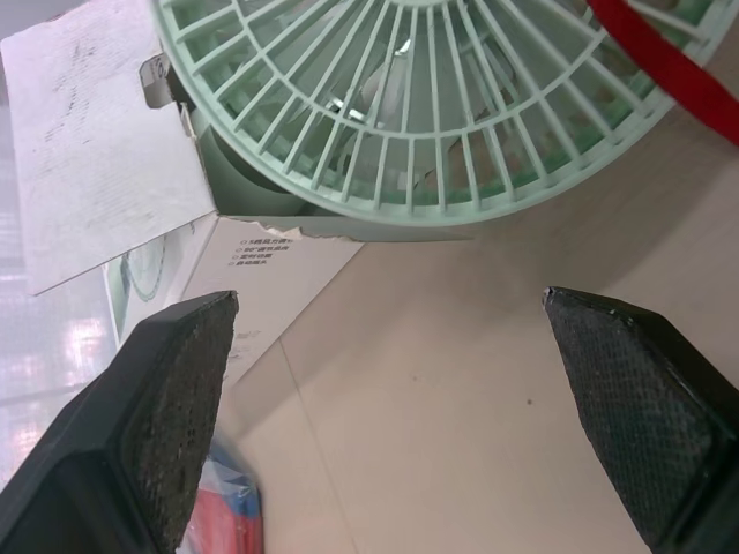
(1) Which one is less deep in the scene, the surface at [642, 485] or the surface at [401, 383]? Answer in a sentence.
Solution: The surface at [642, 485] is closest.
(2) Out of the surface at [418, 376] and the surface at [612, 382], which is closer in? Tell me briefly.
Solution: the surface at [612, 382]
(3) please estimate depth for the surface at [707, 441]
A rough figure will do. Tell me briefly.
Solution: Maybe 58 mm.
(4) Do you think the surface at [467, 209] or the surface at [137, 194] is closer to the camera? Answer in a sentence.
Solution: It looks like the surface at [467, 209] is nearer.
